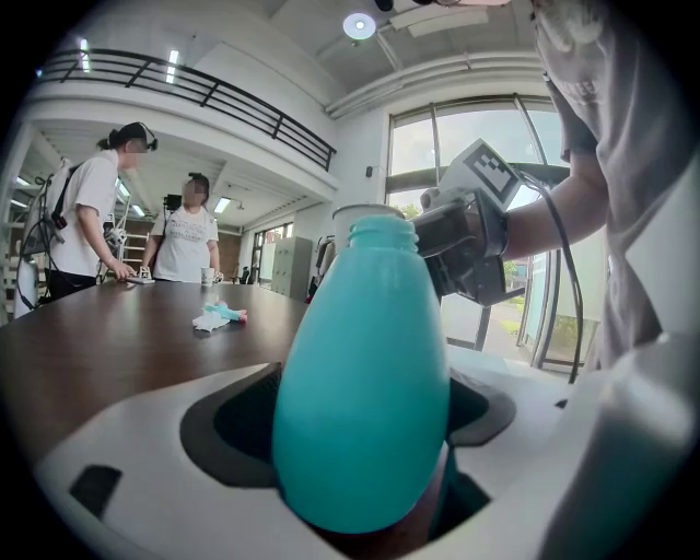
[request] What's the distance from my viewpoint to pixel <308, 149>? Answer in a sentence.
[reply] Judging by eye, pixel <308, 149> is 8.7 ft from the camera.
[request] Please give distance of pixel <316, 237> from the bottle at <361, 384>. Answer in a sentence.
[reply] Measured point to point, pixel <316, 237> and the bottle at <361, 384> are 11.3 ft apart.
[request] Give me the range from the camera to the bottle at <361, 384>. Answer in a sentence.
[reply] From the lens, the bottle at <361, 384> is about 0.2 ft away.
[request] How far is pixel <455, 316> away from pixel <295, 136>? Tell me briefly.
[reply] Straight-line distance, pixel <455, 316> to pixel <295, 136>: 13.2 ft.
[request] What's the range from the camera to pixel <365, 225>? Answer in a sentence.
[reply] The z-distance from the camera to pixel <365, 225> is 0.3 ft.
